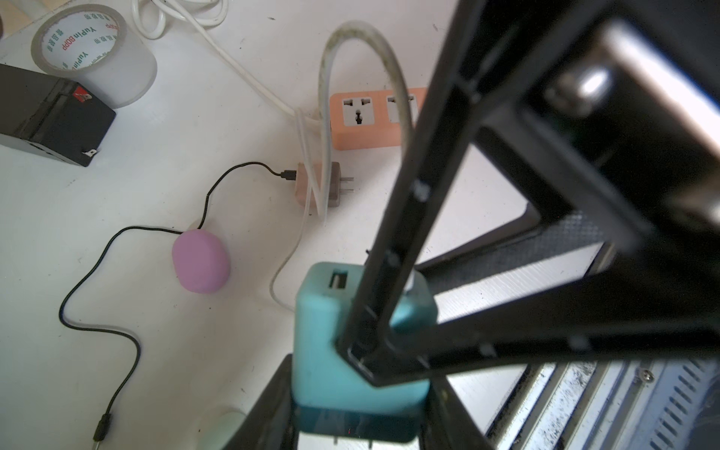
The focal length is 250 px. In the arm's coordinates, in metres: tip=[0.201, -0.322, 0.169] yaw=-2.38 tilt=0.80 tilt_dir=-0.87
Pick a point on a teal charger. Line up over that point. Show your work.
Teal charger: pixel (330, 351)
Going straight down, the gripper lands at: (358, 366)
Offset right in the image ≈ -0.009 m
Offset up in the image ≈ 0.008 m
Image right, in the arm's axes = (cos(yaw), sin(yaw)) = (cos(-2.38), sin(-2.38)) = (-0.724, -0.690)
Image up, in the arm's axes = (-sin(yaw), cos(yaw)) = (0.690, -0.724)
Move = offset right * image right + offset up * image up = -0.009 * (-0.724, -0.690) + 0.008 * (0.690, -0.724) = (0.012, 0.000) m
Target = tip + move = (0.201, -0.322) + (0.012, 0.000) = (0.213, -0.322) m
Distance to move = sqrt(0.012^2 + 0.000^2) = 0.012 m
Lined up to begin with (within 0.02 m)? 0.012 < 0.02, so yes
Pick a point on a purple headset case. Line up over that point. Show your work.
Purple headset case: pixel (201, 260)
Going straight down, the gripper lands at: (358, 366)
Offset right in the image ≈ -0.138 m
Offset up in the image ≈ 0.062 m
Image right, in the arm's axes = (cos(yaw), sin(yaw)) = (cos(-2.38), sin(-2.38)) = (-0.724, -0.690)
Image up, in the arm's axes = (-sin(yaw), cos(yaw)) = (0.690, -0.724)
Move = offset right * image right + offset up * image up = -0.138 * (-0.724, -0.690) + 0.062 * (0.690, -0.724) = (0.143, 0.050) m
Target = tip + move = (0.201, -0.322) + (0.143, 0.050) = (0.344, -0.272) m
Distance to move = sqrt(0.143^2 + 0.050^2) = 0.151 m
Lined up to begin with (within 0.02 m)? 0.151 >= 0.02, so no
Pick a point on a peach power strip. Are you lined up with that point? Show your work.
Peach power strip: pixel (370, 120)
Going straight down, the gripper lands at: (358, 366)
Offset right in the image ≈ 0.020 m
Offset up in the image ≈ 0.202 m
Image right, in the arm's axes = (cos(yaw), sin(yaw)) = (cos(-2.38), sin(-2.38)) = (-0.724, -0.690)
Image up, in the arm's axes = (-sin(yaw), cos(yaw)) = (0.690, -0.724)
Move = offset right * image right + offset up * image up = 0.020 * (-0.724, -0.690) + 0.202 * (0.690, -0.724) = (0.125, -0.160) m
Target = tip + move = (0.201, -0.322) + (0.125, -0.160) = (0.326, -0.482) m
Distance to move = sqrt(0.125^2 + (-0.160)^2) = 0.203 m
Lined up (within 0.02 m)? 0.203 >= 0.02, so no
